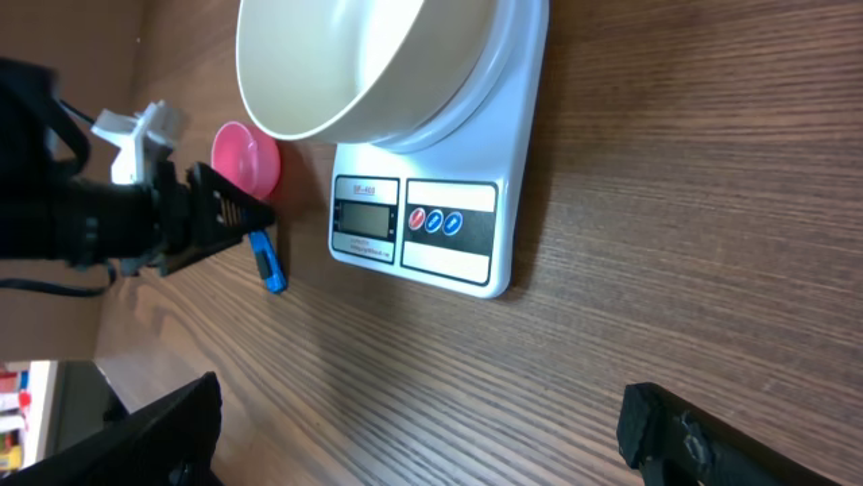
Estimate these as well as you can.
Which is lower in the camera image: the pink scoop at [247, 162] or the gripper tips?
The gripper tips.

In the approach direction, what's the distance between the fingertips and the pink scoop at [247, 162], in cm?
32.5 centimeters.

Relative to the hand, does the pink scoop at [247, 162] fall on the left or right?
Left.

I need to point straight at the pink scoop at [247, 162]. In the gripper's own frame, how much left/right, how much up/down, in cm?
Left: 16.9 centimeters and down: 3.0 centimeters.

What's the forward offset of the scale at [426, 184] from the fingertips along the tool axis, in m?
0.179 meters.

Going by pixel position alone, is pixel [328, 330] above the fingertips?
Yes.

